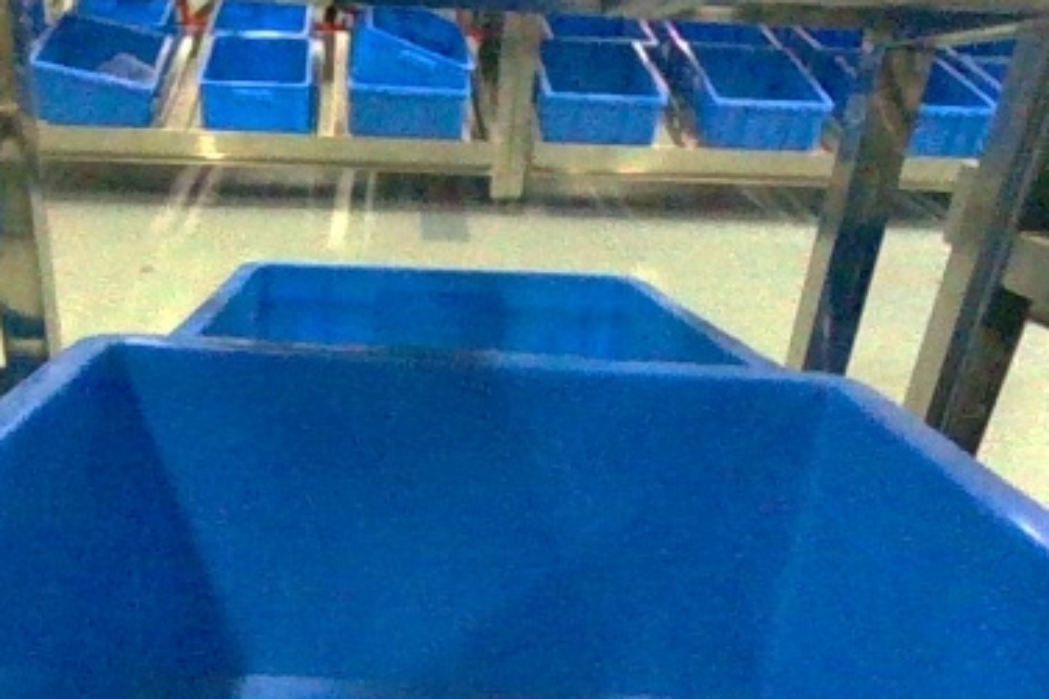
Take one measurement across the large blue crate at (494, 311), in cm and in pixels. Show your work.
Physical span ≈ 34.1 cm
Edges: (208, 298), (703, 322)
Span in the image = √((703 - 208)² + (322 - 298)²) = 496 px
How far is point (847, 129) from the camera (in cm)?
86.1
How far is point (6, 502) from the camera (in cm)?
37.4
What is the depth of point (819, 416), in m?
0.502
